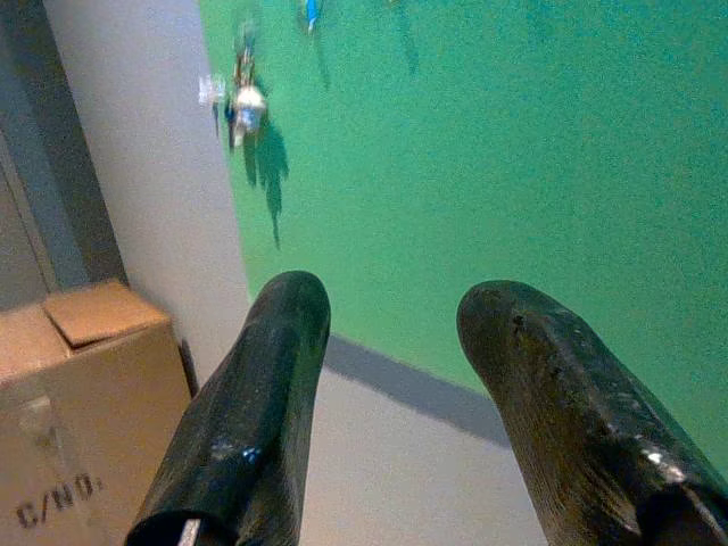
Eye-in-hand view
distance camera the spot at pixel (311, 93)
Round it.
About 0.37 m.
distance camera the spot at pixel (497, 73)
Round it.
About 0.24 m.
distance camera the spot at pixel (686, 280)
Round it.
About 0.20 m.
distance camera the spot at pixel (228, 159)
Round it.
About 0.51 m.
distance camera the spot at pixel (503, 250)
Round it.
About 0.27 m.
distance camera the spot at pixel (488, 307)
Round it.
About 0.09 m.
